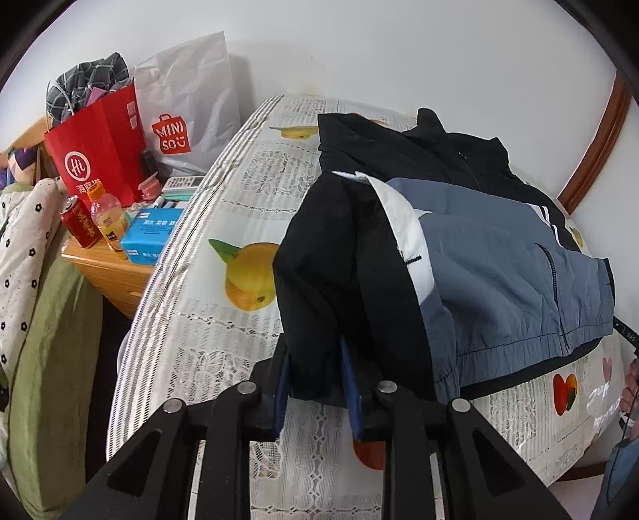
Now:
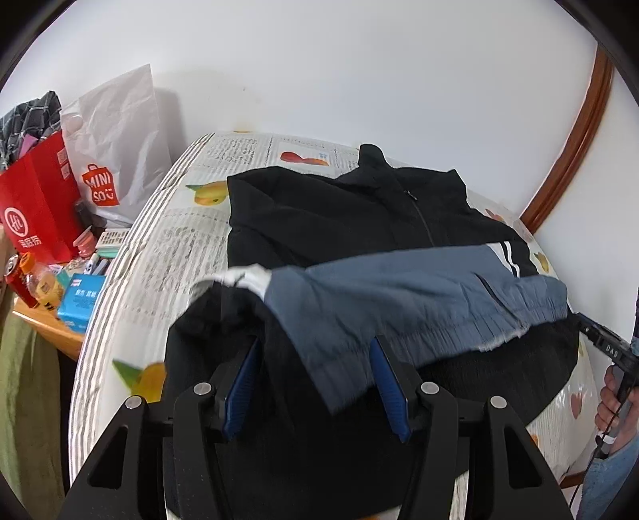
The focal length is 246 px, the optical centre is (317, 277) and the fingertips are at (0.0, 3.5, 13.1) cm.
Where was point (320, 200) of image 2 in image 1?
[392, 142]
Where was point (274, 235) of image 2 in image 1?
[359, 156]
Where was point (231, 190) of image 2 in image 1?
[321, 123]
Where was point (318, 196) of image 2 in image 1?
[388, 141]
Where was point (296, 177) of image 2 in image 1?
[370, 124]
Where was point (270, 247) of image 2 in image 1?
[357, 165]
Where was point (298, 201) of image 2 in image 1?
[373, 143]
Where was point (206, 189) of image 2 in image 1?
[290, 130]
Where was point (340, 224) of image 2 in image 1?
[411, 159]
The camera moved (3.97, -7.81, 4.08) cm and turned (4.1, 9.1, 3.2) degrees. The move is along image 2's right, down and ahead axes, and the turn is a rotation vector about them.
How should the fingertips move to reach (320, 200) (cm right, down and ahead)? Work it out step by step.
Same point in image 1: (392, 142)
Lens distortion: too large to triangulate
Depth ≈ 29.0 cm
Right of the camera ≈ 0.5 cm
Down from the camera ≈ -9.4 cm
Offset = (right, down, depth) - fingertips = (0.5, -9.4, 29.0) - (0.0, 3.5, 13.1) = (0.5, -12.9, 15.9) cm
Between the fingers? no
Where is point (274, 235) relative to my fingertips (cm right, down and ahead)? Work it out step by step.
Same point in image 1: (359, 156)
Lens distortion: too large to triangulate
Depth ≈ 21.8 cm
Right of the camera = (x - centre x) × depth / focal length = (274 - 317) × 21.8 / 246 = -3.8 cm
Down from the camera = (y - centre y) × depth / focal length = (235 - 277) × 21.8 / 246 = -3.7 cm
Offset = (right, down, depth) - fingertips = (-3.8, -3.7, 21.8) - (0.0, 3.5, 13.1) = (-3.8, -7.2, 8.7) cm
Between the fingers? no
